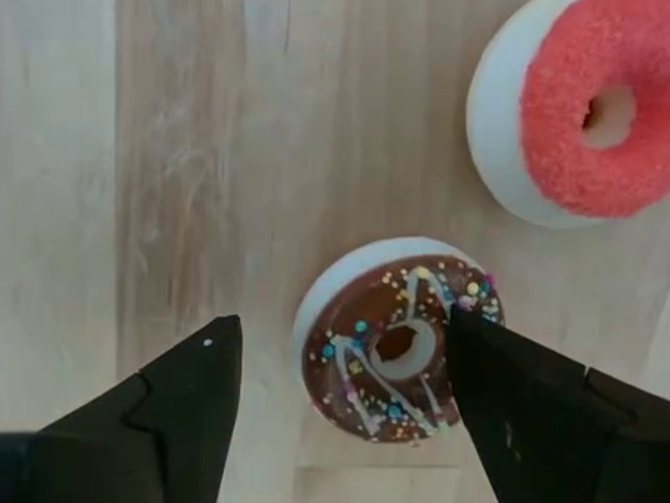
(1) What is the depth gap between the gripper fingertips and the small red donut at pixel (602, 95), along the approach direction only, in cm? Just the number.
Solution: 1.1
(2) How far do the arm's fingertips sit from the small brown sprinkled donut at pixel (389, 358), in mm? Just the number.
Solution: 16
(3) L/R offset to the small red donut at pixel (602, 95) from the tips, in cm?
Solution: right by 5.6
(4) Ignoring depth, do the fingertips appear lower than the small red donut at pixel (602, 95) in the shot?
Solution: yes
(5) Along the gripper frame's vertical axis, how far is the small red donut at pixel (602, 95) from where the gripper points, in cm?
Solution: up by 5.0
